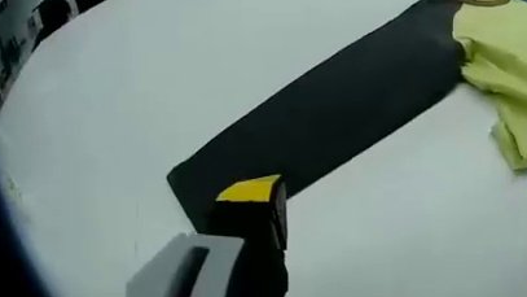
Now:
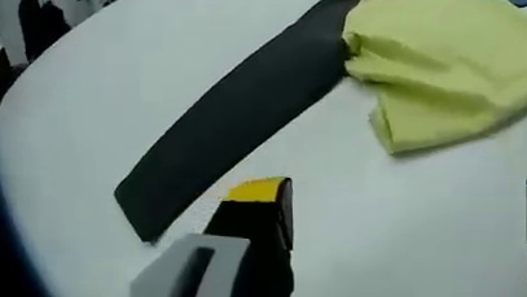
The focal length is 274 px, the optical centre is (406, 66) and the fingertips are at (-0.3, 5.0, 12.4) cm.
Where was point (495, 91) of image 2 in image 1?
out of view
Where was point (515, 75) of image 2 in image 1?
out of view
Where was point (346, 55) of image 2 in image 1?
[462, 60]
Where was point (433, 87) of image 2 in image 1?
out of view
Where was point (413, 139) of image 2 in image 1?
out of view
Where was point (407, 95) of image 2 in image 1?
[522, 110]
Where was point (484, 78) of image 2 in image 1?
out of view
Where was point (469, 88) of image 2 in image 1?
out of view
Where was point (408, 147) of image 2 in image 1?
out of view
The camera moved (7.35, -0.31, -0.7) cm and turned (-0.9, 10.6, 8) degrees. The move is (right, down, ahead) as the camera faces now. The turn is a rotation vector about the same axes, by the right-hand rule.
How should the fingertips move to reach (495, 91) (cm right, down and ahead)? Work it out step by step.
Same point in image 1: out of view, so can't triangulate
Estimated depth ≈ 26.4 cm
Right of the camera ≈ 9.0 cm
Down from the camera ≈ 2.5 cm
Offset = (right, down, depth) − fingertips = (9.0, 2.5, 26.4) − (-0.3, 5.0, 12.4) = (9.3, -2.5, 14.0) cm
Between the fingers? no
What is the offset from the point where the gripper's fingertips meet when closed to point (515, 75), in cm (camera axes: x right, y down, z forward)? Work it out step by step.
Same point in image 1: out of view, so can't triangulate
Estimated depth ≈ 28.7 cm
Right of the camera ≈ 12.2 cm
Down from the camera ≈ 1.0 cm
Offset = (right, down, depth) − fingertips = (12.2, 1.0, 28.7) − (-0.3, 5.0, 12.4) = (12.5, -4.0, 16.3) cm
Between the fingers? no
